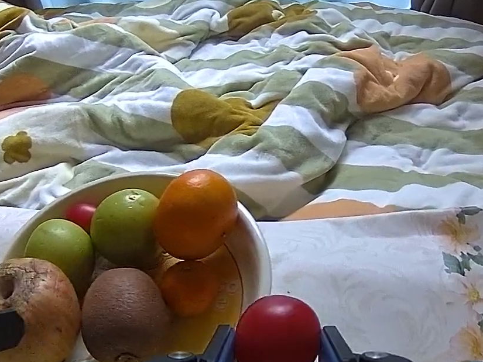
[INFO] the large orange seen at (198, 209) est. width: 4.5 cm
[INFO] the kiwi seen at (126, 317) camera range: 22.6 cm
